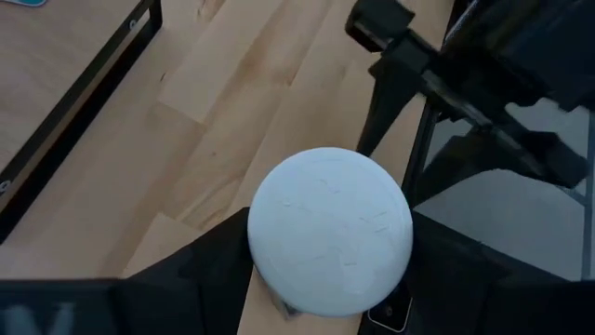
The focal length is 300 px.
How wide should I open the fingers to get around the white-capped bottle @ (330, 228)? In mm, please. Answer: about 48 millimeters
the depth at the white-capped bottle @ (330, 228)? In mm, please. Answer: about 86 millimeters
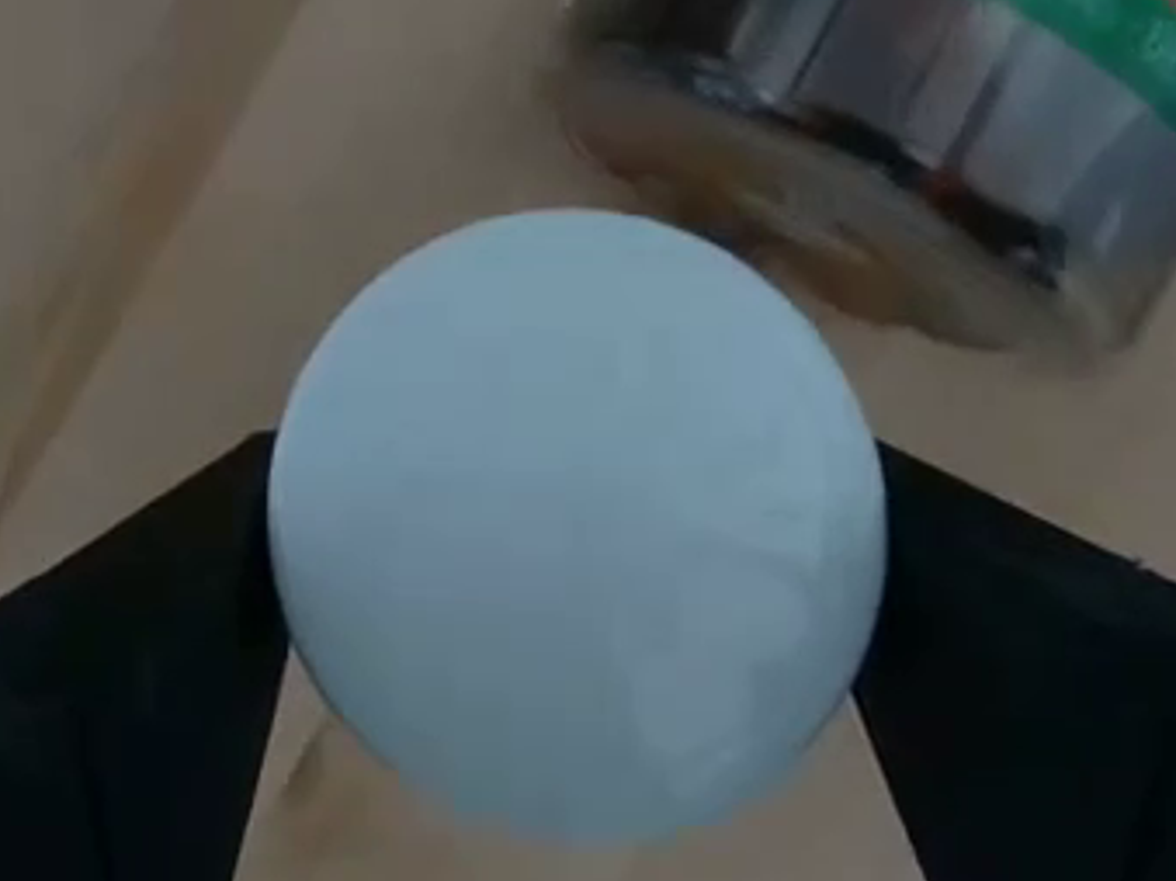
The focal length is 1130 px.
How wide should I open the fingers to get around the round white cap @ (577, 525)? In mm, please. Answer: about 48 millimeters
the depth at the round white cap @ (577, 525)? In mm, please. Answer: about 85 millimeters
